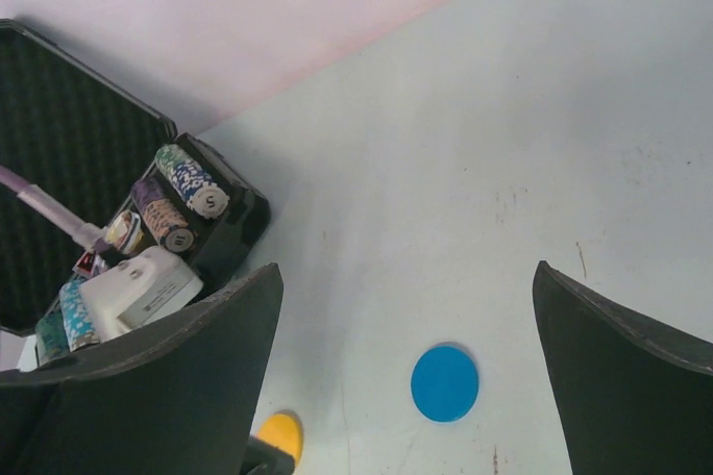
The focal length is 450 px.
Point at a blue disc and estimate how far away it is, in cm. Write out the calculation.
Pixel: (444, 383)
Endpoints: (419, 409), (470, 358)
Span in pixels = √((470 − 419)² + (409 − 358)²) = 72 px
True span ≈ 5.0 cm
Distance = focal length × true span / span in pixels = 450 × 5.0 / 72 = 31.2 cm
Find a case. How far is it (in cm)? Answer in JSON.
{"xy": [57, 125], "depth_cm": 53.7}
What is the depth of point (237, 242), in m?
0.46
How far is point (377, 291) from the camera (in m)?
0.37
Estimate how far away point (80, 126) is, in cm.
54.6
